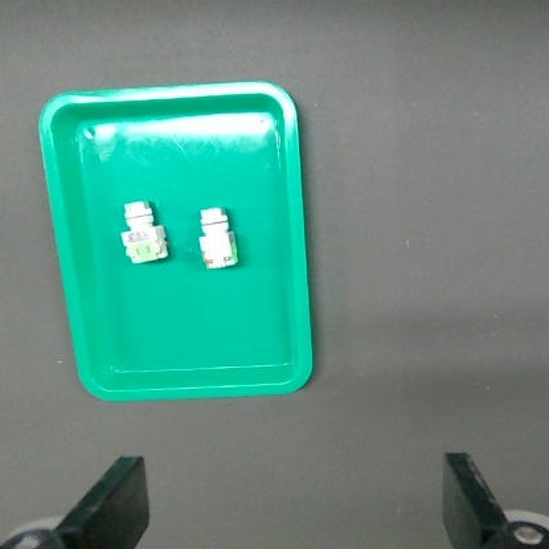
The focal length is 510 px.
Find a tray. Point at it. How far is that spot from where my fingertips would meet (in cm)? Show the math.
Where the fingertips would meet: pixel (297, 489), depth ≈ 16.4 cm
Tray: pixel (164, 328), depth ≈ 58.9 cm
Forward = object depth − fingertip depth = 58.9 − 16.4 = 42.5 cm
Right of the fingertips ≈ -17.9 cm
Down from the fingertips ≈ -2.4 cm
Total distance = √(forward² + right² + down²) = √(42.5² + (-17.9)² + (-2.4)²) = 46.2 cm
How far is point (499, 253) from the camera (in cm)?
56.8
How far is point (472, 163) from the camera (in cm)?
54.8
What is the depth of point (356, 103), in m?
0.536
